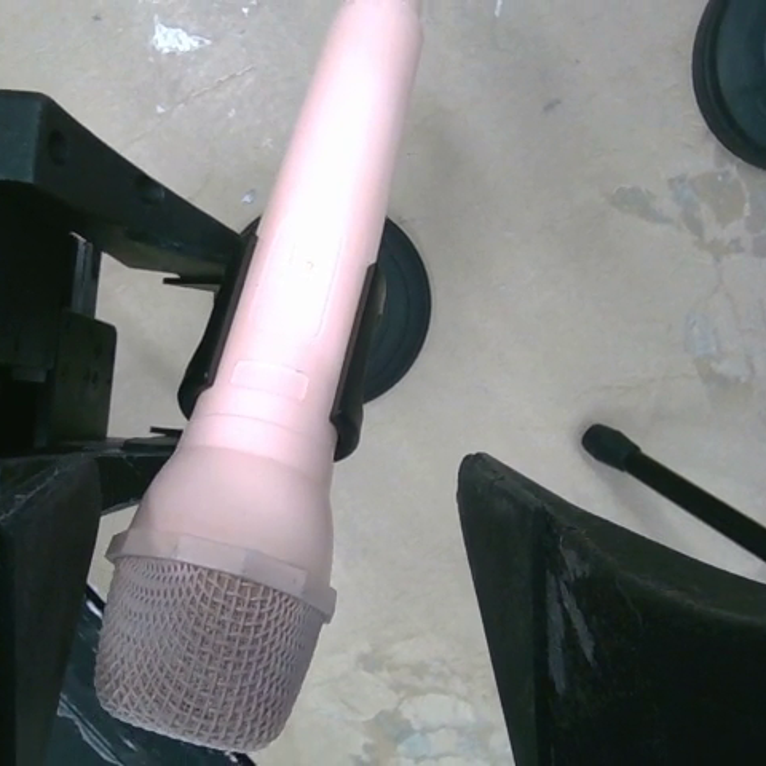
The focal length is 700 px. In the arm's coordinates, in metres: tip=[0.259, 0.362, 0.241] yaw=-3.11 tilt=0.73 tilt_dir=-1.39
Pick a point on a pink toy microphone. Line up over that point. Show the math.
Pink toy microphone: pixel (219, 610)
Spot straight below the gripper: (337, 348)
Offset right in the picture ≈ -0.009 m
Offset up in the picture ≈ -0.023 m
Picture right, in the arm's axes = (cos(yaw), sin(yaw)) = (cos(-3.11), sin(-3.11)) = (-1.000, -0.032)
Picture up, in the arm's axes = (-sin(yaw), cos(yaw)) = (0.032, -1.000)
Move = offset right × picture right + offset up × picture up = -0.009 × (-1.000, -0.032) + (-0.023) × (0.032, -1.000) = (0.008, 0.023) m
Goal = tip + move = (0.259, 0.362) + (0.008, 0.023) = (0.267, 0.385) m
Length of the move = √(0.008² + 0.023²) = 0.024 m
Lined up before the move (within 0.02 m)? 0.024 ≥ 0.02, so no
